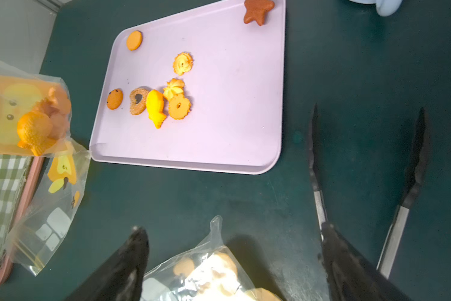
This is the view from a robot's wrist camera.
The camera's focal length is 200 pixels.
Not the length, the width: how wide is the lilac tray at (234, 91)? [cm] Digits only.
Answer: 28.2
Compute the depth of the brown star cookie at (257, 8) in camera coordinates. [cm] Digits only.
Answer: 31.9
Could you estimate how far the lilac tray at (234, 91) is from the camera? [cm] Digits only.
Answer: 31.5
